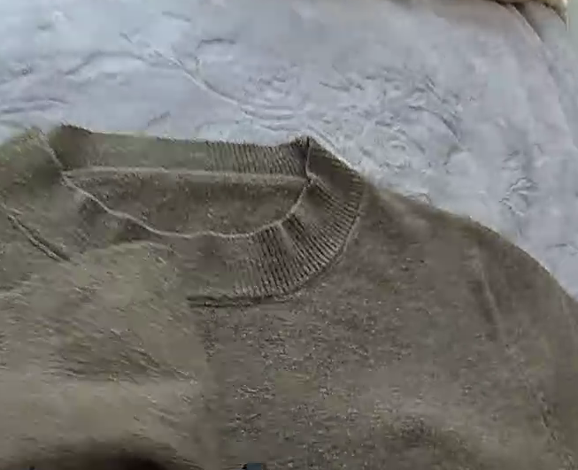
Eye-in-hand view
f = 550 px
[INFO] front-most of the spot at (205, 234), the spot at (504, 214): The spot at (205, 234).
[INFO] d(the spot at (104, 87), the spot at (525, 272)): 25.0 centimetres.
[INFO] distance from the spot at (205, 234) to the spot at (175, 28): 16.1 centimetres.
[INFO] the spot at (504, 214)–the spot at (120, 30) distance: 26.3 centimetres.
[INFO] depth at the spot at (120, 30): 30.3 centimetres.
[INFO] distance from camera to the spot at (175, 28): 31.7 centimetres.
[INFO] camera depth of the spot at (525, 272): 29.4 centimetres.
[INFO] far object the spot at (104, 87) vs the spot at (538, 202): The spot at (538, 202).
